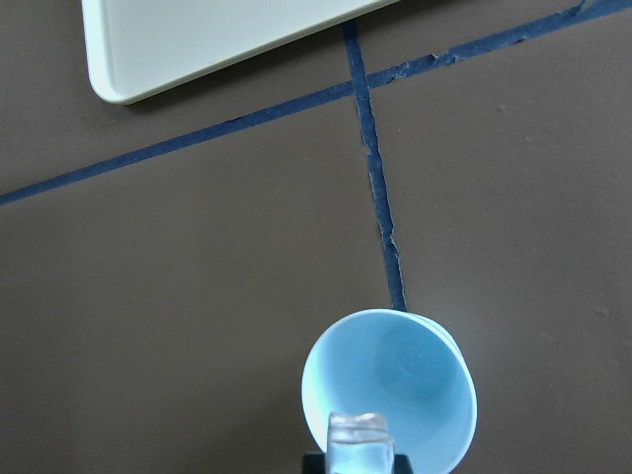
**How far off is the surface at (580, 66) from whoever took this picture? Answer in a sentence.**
It's 0.253 m away.

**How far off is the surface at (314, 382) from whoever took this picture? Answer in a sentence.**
It's 0.215 m away.

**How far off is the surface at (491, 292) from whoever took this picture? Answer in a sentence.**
It's 0.262 m away.

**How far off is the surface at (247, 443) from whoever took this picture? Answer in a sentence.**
It's 0.311 m away.

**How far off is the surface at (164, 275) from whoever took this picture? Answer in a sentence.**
It's 0.344 m away.

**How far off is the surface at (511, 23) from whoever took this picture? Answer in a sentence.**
It's 0.267 m away.

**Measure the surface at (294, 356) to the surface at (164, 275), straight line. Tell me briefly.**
roughly 0.120 m

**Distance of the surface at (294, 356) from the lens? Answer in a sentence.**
The surface at (294, 356) sits about 0.302 m away.

